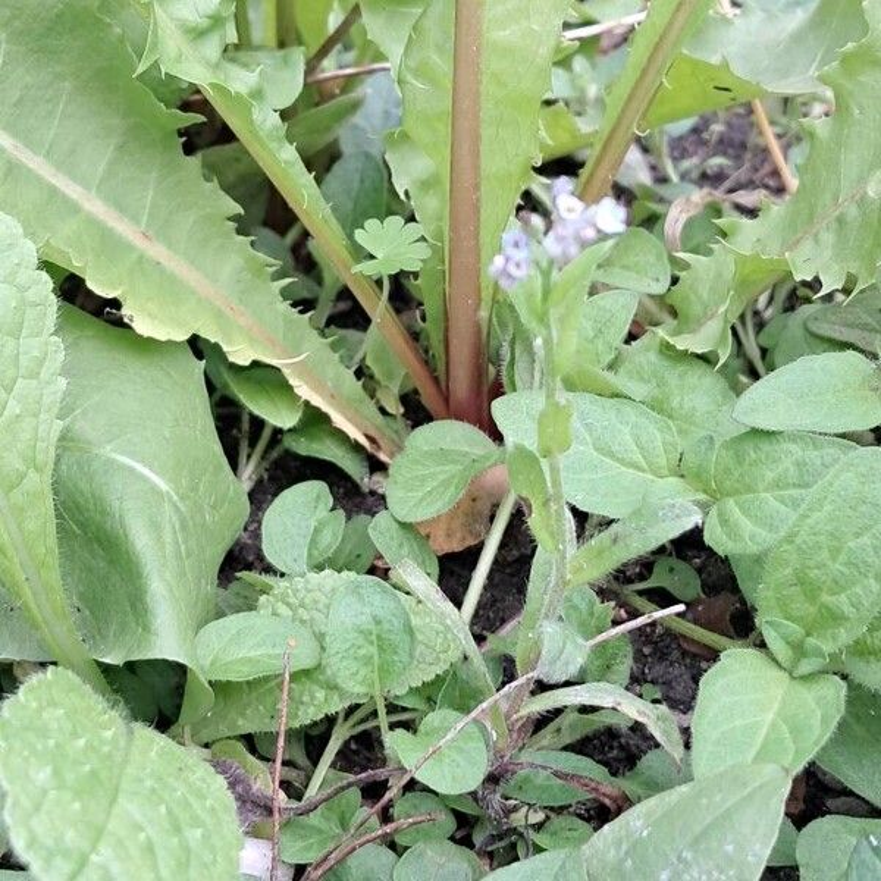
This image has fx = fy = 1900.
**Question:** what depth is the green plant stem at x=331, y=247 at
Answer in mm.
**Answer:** 369 millimetres

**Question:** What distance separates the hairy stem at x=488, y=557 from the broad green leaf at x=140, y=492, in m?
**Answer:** 0.066 metres

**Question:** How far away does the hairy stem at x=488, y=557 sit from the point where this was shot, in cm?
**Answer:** 35.3 centimetres

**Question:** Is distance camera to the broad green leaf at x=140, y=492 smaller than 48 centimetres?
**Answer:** yes

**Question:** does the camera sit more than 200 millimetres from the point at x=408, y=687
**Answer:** yes

